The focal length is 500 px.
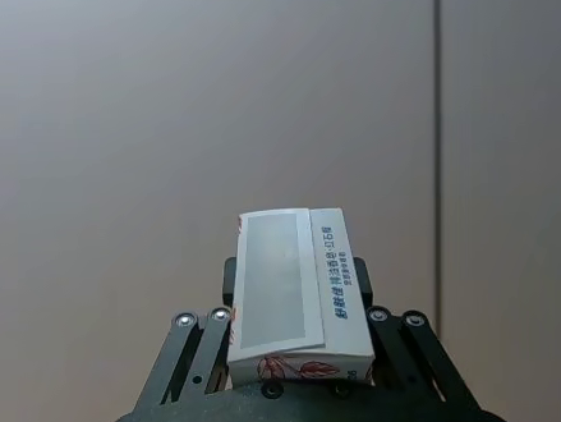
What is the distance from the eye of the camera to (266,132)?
1.401ft

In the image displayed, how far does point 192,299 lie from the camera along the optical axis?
0.443 m

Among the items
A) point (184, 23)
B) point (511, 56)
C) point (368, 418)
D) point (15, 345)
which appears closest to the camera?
point (368, 418)

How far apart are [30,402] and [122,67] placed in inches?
12.57

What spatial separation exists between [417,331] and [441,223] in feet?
0.934

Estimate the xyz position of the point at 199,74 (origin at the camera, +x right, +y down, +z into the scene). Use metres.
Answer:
(-0.070, -0.119, 0.430)

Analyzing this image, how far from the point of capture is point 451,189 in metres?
0.413

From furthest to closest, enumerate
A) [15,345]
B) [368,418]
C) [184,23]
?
1. [15,345]
2. [184,23]
3. [368,418]

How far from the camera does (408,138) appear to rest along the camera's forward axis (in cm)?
41.4

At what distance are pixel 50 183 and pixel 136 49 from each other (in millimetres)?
145

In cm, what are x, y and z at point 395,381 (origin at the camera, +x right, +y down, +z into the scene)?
(3.1, 4.5, 13.8)

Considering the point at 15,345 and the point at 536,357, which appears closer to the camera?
the point at 536,357

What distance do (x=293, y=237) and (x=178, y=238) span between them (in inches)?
11.68

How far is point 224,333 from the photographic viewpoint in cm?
14.8

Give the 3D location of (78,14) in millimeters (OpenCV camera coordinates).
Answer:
(-184, -178, 438)

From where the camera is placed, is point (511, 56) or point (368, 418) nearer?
point (368, 418)

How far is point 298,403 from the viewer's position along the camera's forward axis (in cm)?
11.9

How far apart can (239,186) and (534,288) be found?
0.832 feet

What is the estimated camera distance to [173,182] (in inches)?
17.27

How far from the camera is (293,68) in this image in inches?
16.57

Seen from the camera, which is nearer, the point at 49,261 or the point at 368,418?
the point at 368,418

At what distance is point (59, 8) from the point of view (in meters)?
0.439

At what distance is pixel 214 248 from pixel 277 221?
281 millimetres
